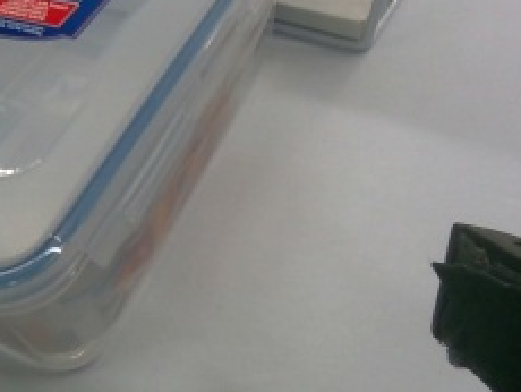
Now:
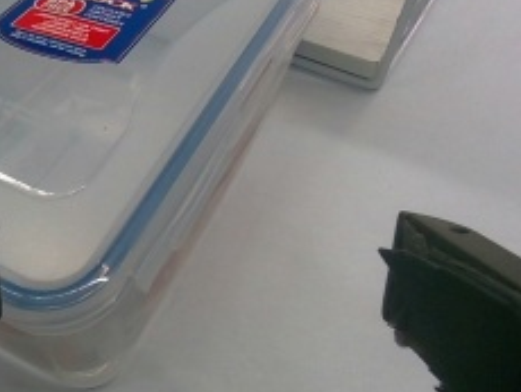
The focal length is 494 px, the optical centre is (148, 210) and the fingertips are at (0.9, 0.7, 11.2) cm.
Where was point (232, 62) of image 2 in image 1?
[193, 27]
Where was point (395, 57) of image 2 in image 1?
[384, 15]
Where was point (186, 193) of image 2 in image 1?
[144, 162]
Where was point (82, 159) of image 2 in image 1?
[39, 136]
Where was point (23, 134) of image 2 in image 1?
out of view
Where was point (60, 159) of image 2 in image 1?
[17, 139]
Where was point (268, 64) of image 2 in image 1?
[233, 27]
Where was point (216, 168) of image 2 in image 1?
[177, 135]
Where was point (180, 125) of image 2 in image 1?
[137, 95]
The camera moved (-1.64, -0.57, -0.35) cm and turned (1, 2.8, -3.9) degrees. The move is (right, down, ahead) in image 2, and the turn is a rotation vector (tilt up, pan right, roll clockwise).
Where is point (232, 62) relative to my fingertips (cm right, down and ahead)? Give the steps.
Match in image 1: (193, 27)
Lens distortion: small
Corrected for the turn = (193, 27) rotated by (-1, -2.8, 3.9) degrees = (180, 40)
Disparity in x = 180 − 232 = -52 px
Pixels from centre = 180 − 148 = 32 px
Depth = (focal length × move right − pixels from centre × move ahead) / disparity = (494 × (-1.64) − 32 × (-0.35)) / (-52) = (-810.16 − (-11.2)) / (-52) = -798.96 / (-52) = 15.4 cm
Right of the camera = (x − centre x) × depth / focal length = (232 − 148) × 15.4 / 494 = 2.6 cm
Down from the camera = (y − centre y) × depth / focal length = (62 − 210) × 15.4 / 494 = -4.6 cm
Offset = (right, down, depth) − fingertips = (2.6, -4.6, 15.4) − (0.9, 0.7, 11.2) = (1.7, -5.3, 4.2) cm
Would closing now pinch that exact spot? no
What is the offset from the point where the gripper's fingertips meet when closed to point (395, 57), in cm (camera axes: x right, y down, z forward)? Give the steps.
Match in image 1: (384, 15)
Lens distortion: small
Corrected for the turn = (384, 15) rotated by (-1, -2.8, 3.9) degrees = (366, 44)
Disparity in x = 366 − 395 = -29 px
Pixels from centre = 366 − 148 = 218 px
Depth = (focal length × move right − pixels from centre × move ahead) / disparity = (494 × (-1.64) − 218 × (-0.35)) / (-29) = (-810.16 − (-76.3)) / (-29) = -733.86 / (-29) = 25.3 cm
Right of the camera = (x − centre x) × depth / focal length = (395 − 148) × 25.3 / 494 = 12.7 cm
Down from the camera = (y − centre y) × depth / focal length = (57 − 210) × 25.3 / 494 = -7.8 cm
Offset = (right, down, depth) − fingertips = (12.7, -7.8, 25.3) − (0.9, 0.7, 11.2) = (11.8, -8.5, 14.1) cm
Would closing now pinch that exact spot? no
